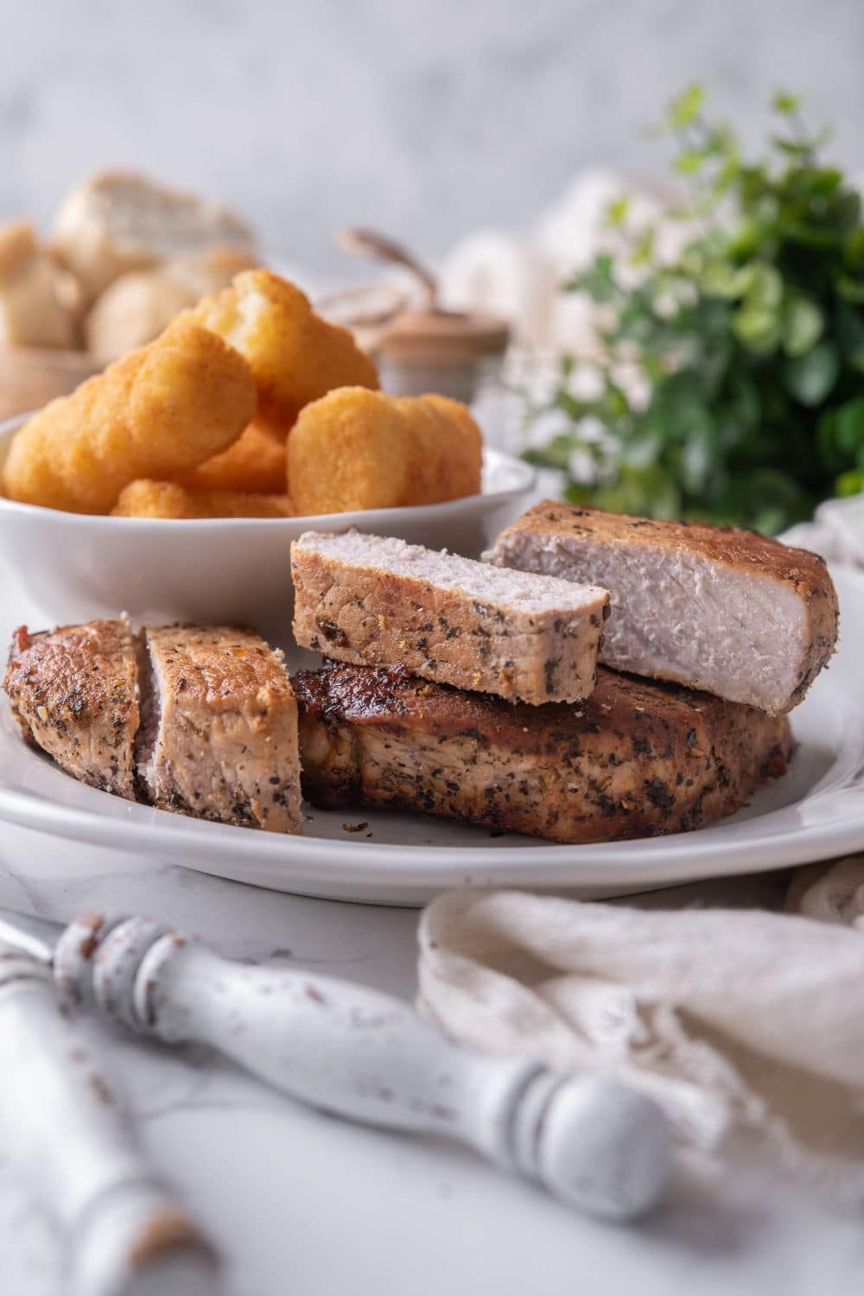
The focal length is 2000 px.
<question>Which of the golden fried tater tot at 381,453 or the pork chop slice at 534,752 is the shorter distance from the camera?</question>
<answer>pork chop slice</answer>
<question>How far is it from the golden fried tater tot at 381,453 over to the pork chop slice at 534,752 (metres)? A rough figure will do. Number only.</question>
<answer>0.10</answer>
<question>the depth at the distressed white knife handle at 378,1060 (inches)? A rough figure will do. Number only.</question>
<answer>13</answer>
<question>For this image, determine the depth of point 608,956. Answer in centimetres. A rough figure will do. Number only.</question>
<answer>35</answer>
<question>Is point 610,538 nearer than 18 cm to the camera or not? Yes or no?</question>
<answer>No.</answer>
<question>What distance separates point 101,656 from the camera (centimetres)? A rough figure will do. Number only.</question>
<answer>42</answer>
